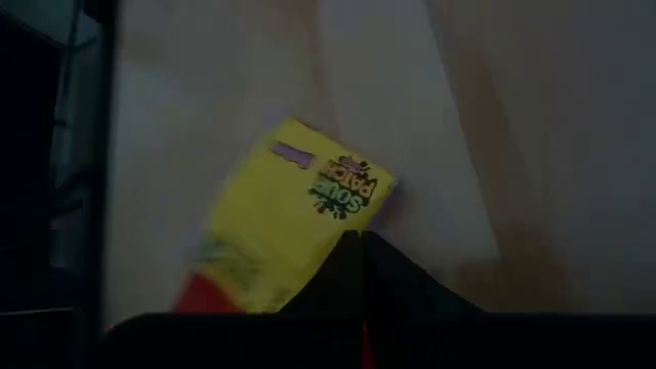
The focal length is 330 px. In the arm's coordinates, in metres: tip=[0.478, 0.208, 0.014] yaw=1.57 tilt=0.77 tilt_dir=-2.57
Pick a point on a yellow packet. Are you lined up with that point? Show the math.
Yellow packet: pixel (305, 191)
Spot straight below the gripper: (376, 246)
Offset right in the picture ≈ -0.023 m
Offset up in the picture ≈ 0.021 m
Picture right, in the arm's axes = (cos(yaw), sin(yaw)) = (cos(1.57), sin(1.57)) = (0.001, 1.000)
Picture up, in the arm's axes = (-sin(yaw), cos(yaw)) = (-1.000, 0.001)
Move = offset right * picture right + offset up * picture up = -0.023 * (0.001, 1.000) + 0.021 * (-1.000, 0.001) = (-0.021, -0.023) m
Goal = tip + move = (0.478, 0.208) + (-0.021, -0.023) = (0.457, 0.185) m
Distance to move = sqrt((-0.021)^2 + (-0.023)^2) = 0.031 m
Lined up (within 0.02 m)? 0.031 >= 0.02, so no
